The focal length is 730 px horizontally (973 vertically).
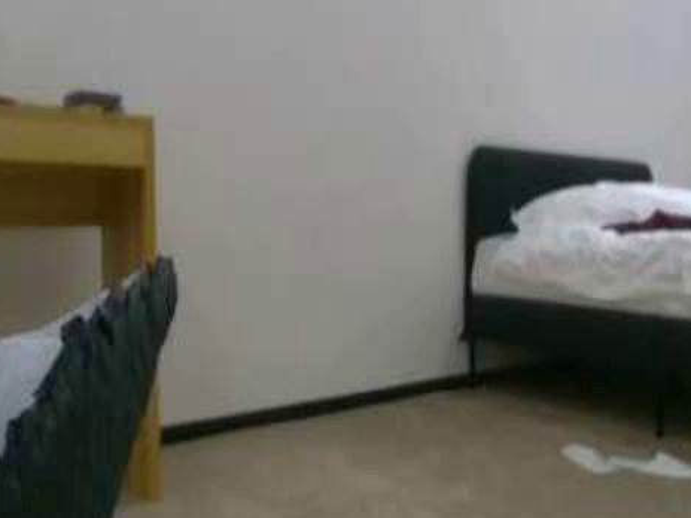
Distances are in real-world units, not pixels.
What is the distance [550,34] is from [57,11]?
2265 millimetres

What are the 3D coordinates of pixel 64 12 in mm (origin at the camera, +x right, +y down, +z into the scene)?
(-839, -559, 2303)

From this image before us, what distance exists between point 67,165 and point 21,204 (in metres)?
0.160

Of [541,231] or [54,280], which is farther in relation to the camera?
[541,231]

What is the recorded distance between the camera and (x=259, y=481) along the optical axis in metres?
2.127

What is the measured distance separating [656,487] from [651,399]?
105.9cm

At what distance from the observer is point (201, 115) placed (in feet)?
8.342

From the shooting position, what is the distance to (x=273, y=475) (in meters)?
2.151

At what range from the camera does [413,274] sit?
305.8cm

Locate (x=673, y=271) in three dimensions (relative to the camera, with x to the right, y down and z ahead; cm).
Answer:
(113.9, 3.2, 240.4)

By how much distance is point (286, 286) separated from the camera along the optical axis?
2.724 meters

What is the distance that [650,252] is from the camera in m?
2.516

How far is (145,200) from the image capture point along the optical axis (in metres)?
2.002

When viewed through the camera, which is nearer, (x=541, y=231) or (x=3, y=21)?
(x=3, y=21)

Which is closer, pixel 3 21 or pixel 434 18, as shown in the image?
pixel 3 21

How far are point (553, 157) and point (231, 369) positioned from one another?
1.834 metres

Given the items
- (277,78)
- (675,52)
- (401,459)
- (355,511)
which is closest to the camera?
(355,511)

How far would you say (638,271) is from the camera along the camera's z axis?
2.521 m

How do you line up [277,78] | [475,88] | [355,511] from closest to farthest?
[355,511]
[277,78]
[475,88]

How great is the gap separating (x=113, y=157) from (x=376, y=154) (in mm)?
1239

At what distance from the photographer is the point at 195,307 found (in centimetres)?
252.0

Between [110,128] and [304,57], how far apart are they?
0.994 m

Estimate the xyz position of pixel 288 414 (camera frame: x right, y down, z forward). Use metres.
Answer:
(-0.202, 0.435, 2.715)
